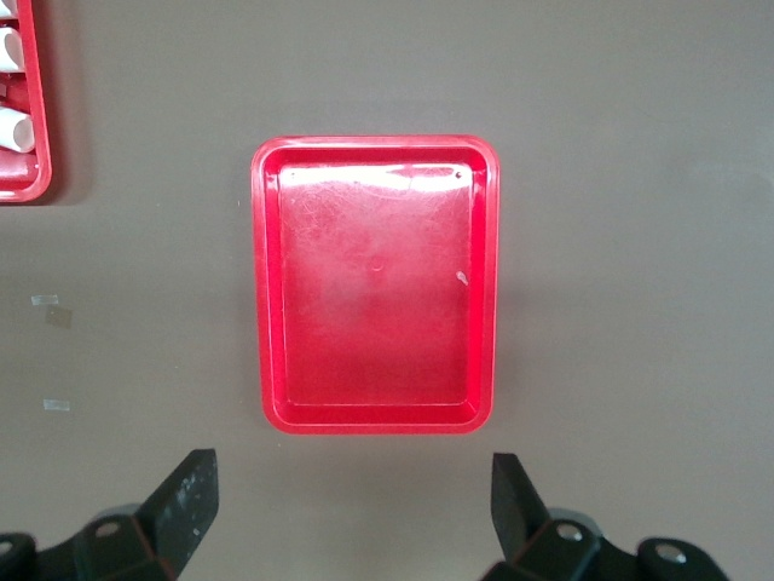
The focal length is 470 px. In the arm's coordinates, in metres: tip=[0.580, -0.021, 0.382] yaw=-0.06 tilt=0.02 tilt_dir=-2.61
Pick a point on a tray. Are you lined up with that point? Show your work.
Tray: at (376, 285)
Spot straight below the gripper: (383, 301)
Offset right in the picture ≈ -0.007 m
Offset up in the picture ≈ 0.020 m
Picture right, in the arm's axes = (cos(yaw), sin(yaw)) = (cos(-0.06), sin(-0.06)) = (0.998, -0.060)
Picture up, in the arm's axes = (-sin(yaw), cos(yaw)) = (0.060, 0.998)
Move = offset right × picture right + offset up × picture up = -0.007 × (0.998, -0.060) + 0.020 × (0.060, 0.998) = (-0.006, 0.020) m
Target = tip + move = (0.580, -0.021) + (-0.006, 0.020) = (0.574, -0.001) m
Distance to move = √((-0.006)² + 0.020²) = 0.021 m
Lined up (within 0.02 m)? 0.021 ≥ 0.02, so no
